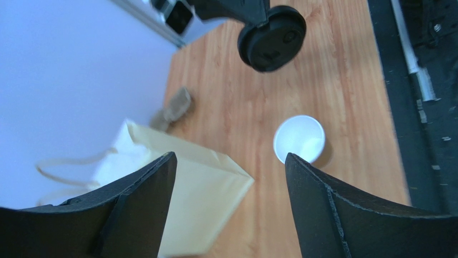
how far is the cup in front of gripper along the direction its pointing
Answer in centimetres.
19 cm.
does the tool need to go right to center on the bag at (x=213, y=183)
Nope.
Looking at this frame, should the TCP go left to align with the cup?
Nope.
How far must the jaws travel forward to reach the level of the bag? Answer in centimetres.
13 cm.
